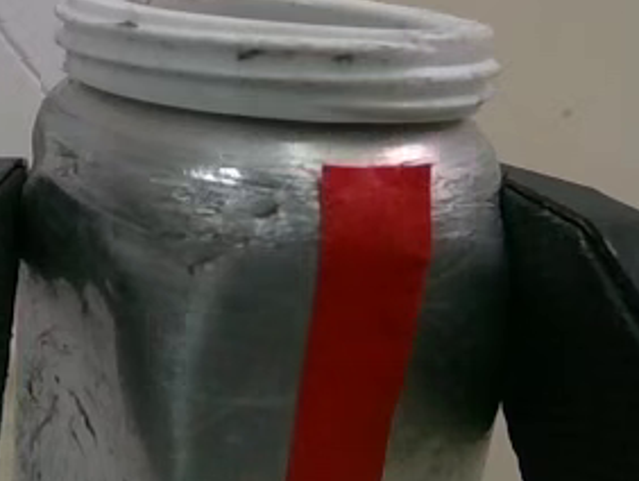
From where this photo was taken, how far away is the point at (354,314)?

7.7 cm

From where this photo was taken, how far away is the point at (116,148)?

8.0 cm

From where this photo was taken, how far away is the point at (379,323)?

7.9 cm

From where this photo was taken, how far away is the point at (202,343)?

7.5 cm

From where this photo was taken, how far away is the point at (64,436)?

9.1 cm

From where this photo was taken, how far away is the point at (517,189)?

9.0 cm

